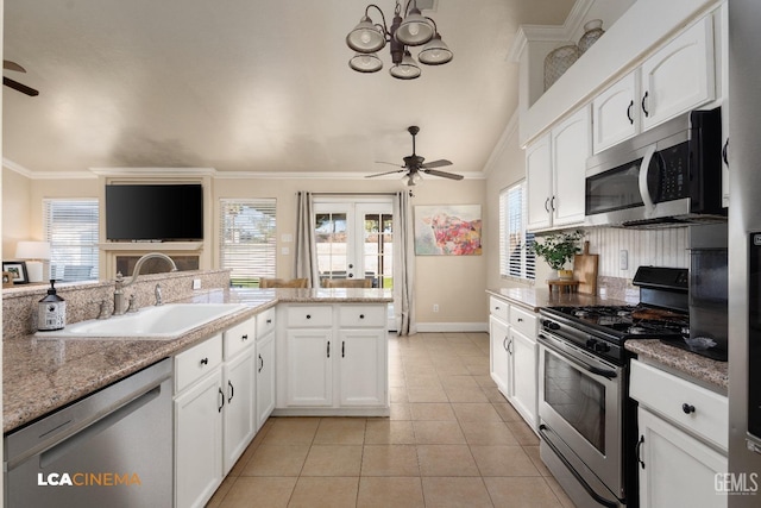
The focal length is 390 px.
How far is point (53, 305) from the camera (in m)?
1.647
